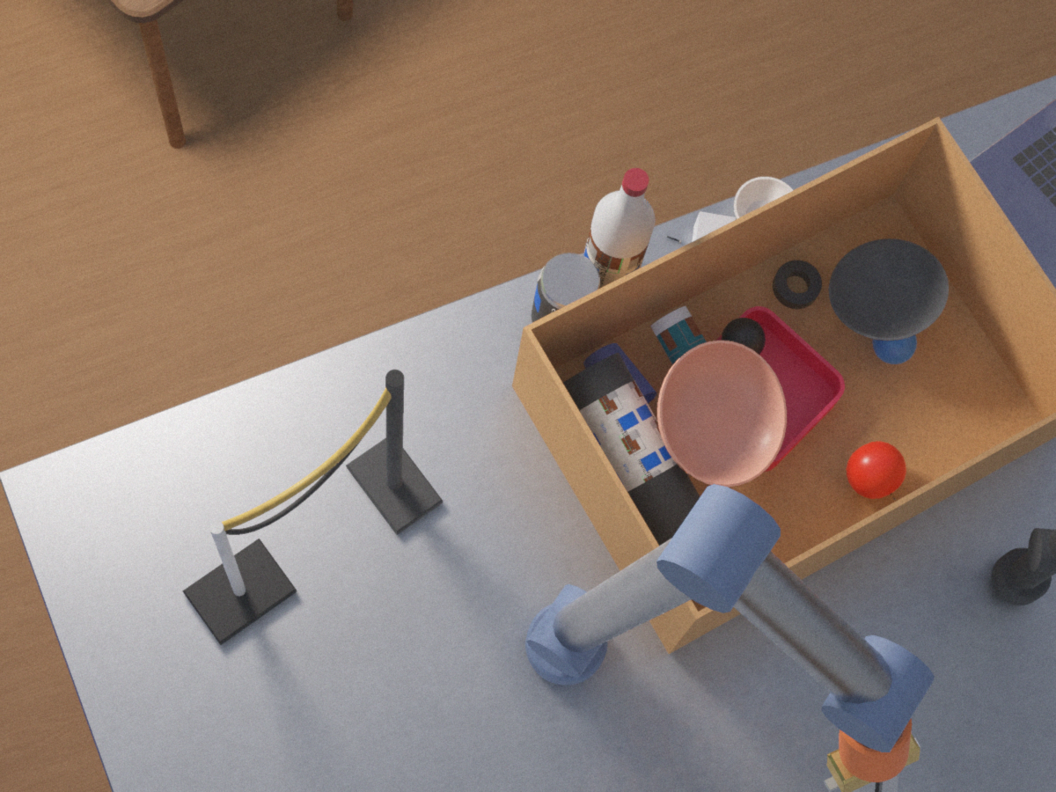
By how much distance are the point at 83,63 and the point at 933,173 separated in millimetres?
1564

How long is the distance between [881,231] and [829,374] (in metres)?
0.237

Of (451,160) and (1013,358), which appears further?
(451,160)

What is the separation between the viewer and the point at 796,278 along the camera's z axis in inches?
97.55

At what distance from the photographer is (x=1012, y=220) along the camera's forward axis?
2517 mm

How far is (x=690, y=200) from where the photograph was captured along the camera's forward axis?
3217 mm

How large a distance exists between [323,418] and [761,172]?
1176mm

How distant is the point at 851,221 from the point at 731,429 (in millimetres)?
382

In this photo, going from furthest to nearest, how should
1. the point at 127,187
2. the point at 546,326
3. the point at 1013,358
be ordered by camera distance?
the point at 127,187 → the point at 1013,358 → the point at 546,326

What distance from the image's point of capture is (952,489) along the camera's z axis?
7.657 feet

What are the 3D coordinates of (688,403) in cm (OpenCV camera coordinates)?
(20.0, 0.9, 230.1)

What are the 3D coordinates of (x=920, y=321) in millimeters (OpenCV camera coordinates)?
(506, -96, 2391)

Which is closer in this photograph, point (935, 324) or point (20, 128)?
point (935, 324)

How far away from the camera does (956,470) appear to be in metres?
2.179

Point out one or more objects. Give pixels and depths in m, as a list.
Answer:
- ball (745,333): 2.352 m
- bowl (722,414): 2.320 m

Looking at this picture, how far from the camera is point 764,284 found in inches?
97.31

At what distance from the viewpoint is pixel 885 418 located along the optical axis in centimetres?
242.4

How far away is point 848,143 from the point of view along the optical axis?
128.87 inches
